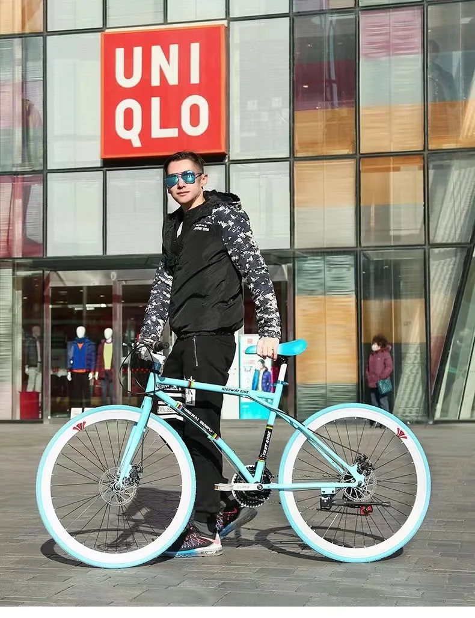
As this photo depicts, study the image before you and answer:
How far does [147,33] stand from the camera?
19969 millimetres

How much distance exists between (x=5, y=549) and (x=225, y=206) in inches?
87.7

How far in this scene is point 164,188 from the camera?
1988 centimetres

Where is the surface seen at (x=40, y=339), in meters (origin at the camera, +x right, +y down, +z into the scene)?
(-3.98, 0.62, 20.52)

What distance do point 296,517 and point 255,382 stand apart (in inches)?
566

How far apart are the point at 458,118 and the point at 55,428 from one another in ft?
30.9

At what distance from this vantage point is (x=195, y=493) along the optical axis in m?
5.03

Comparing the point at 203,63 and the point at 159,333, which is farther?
the point at 203,63

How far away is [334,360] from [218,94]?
5.60 m

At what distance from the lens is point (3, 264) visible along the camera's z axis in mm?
20562

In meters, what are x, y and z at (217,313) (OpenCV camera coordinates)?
(-0.10, 0.02, 5.40)

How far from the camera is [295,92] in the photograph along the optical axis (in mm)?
19406

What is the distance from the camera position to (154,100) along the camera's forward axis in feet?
65.4

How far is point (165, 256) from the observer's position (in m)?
5.64

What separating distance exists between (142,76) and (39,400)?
6.76 metres

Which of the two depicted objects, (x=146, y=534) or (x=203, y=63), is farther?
(x=203, y=63)

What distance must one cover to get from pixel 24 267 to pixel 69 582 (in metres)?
16.4

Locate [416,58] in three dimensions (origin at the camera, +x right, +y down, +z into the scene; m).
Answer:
(3.35, -4.68, 19.00)

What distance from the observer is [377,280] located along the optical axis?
62.4 feet

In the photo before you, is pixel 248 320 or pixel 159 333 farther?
pixel 248 320

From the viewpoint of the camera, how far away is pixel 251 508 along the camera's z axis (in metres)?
5.32
